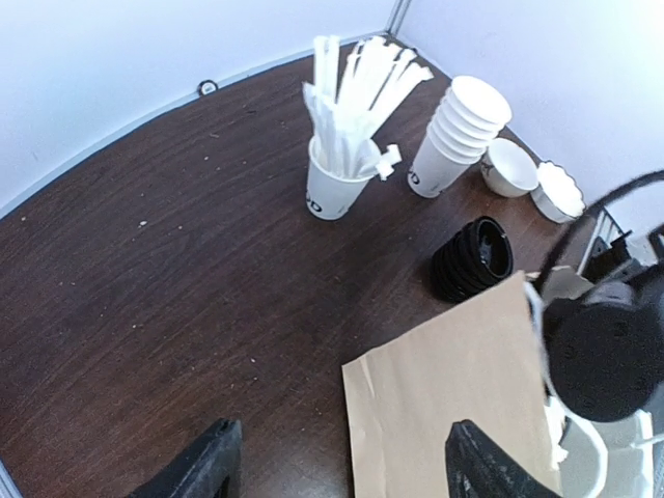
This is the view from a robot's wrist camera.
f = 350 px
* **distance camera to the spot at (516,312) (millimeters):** 182
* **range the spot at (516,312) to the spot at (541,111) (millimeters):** 741
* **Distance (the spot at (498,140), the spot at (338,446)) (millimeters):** 568
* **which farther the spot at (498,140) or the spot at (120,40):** spot at (498,140)
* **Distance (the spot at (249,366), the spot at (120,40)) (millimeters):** 485
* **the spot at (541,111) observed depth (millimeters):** 690
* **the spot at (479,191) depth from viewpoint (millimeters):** 594
